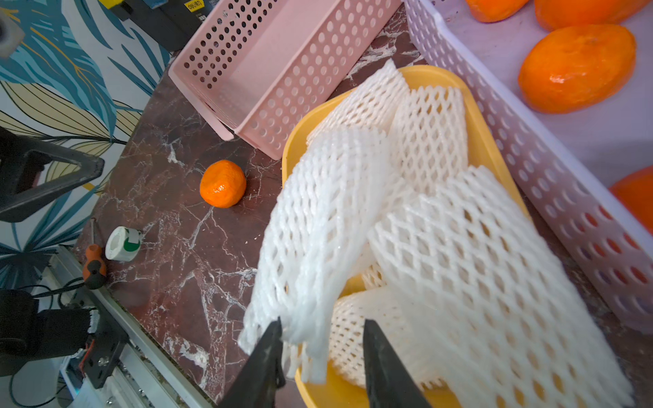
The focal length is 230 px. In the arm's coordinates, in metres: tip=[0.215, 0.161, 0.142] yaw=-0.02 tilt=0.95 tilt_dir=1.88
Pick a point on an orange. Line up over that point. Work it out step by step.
Orange: pixel (579, 65)
Where the gripper would land: (326, 331)
Offset right in the image ≈ 0.164 m
Offset up in the image ≈ 0.156 m
Image right, in the arm's axes = (cos(yaw), sin(yaw)) = (cos(-0.02), sin(-0.02)) = (1.000, -0.020)
Image up, in the arm's axes = (-sin(yaw), cos(yaw)) = (0.020, 1.000)
Move = offset right × image right + offset up × image up = 0.164 × (1.000, -0.020) + 0.156 × (0.020, 1.000) = (0.167, 0.153) m
Target = tip + move = (0.215, 0.161) + (0.167, 0.153) = (0.382, 0.314) m
Distance to move = √(0.167² + 0.153²) = 0.226 m
Lined up to begin with (within 0.02 m)? 0.226 ≥ 0.02, so no
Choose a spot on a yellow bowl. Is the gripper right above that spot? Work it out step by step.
Yellow bowl: pixel (338, 394)
Where the gripper would land: (326, 331)
Offset right in the image ≈ -0.026 m, after correcting for the viewing angle (in raw pixels, the point is right of the landing spot)
Offset up in the image ≈ -0.044 m
Image right, in the arm's axes = (cos(yaw), sin(yaw)) = (cos(-0.02), sin(-0.02)) = (1.000, -0.020)
Image up, in the arm's axes = (-sin(yaw), cos(yaw)) = (0.020, 1.000)
Move = offset right × image right + offset up × image up = -0.026 × (1.000, -0.020) + (-0.044) × (0.020, 1.000) = (-0.027, -0.043) m
Target = tip + move = (0.215, 0.161) + (-0.027, -0.043) = (0.188, 0.118) m
Distance to move = √((-0.027)² + (-0.043)²) = 0.051 m
Lined up (within 0.02 m)? 0.051 ≥ 0.02, so no
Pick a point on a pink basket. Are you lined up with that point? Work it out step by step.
Pink basket: pixel (268, 55)
Where the gripper would land: (326, 331)
Offset right in the image ≈ -0.157 m
Offset up in the image ≈ 0.392 m
Image right, in the arm's axes = (cos(yaw), sin(yaw)) = (cos(-0.02), sin(-0.02)) = (1.000, -0.020)
Image up, in the arm's axes = (-sin(yaw), cos(yaw)) = (0.020, 1.000)
Move = offset right × image right + offset up × image up = -0.157 × (1.000, -0.020) + 0.392 × (0.020, 1.000) = (-0.149, 0.395) m
Target = tip + move = (0.215, 0.161) + (-0.149, 0.395) = (0.066, 0.556) m
Distance to move = √((-0.149)² + 0.395²) = 0.422 m
Lined up (within 0.02 m)? 0.422 ≥ 0.02, so no
